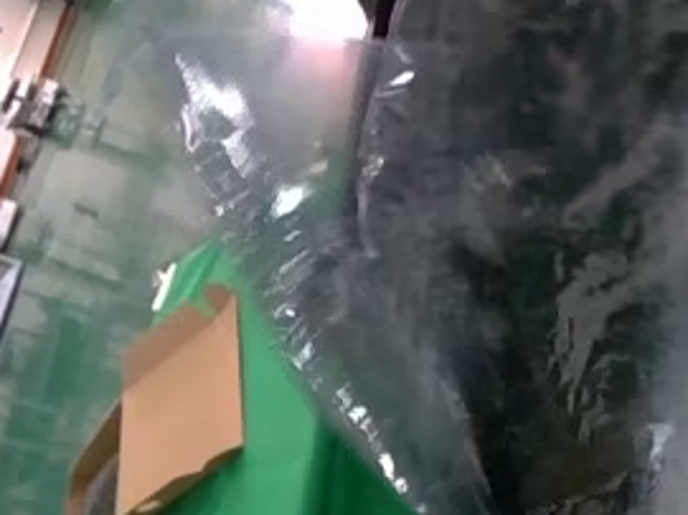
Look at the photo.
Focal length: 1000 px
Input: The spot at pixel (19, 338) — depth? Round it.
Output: 21 feet
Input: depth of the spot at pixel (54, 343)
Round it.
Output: 18 feet
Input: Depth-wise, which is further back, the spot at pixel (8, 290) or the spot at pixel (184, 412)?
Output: the spot at pixel (8, 290)
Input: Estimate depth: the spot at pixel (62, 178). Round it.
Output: 23 feet
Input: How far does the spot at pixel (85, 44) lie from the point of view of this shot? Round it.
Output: 26 feet
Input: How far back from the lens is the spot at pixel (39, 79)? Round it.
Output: 26 feet
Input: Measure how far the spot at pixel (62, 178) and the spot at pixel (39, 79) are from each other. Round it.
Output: 5 feet
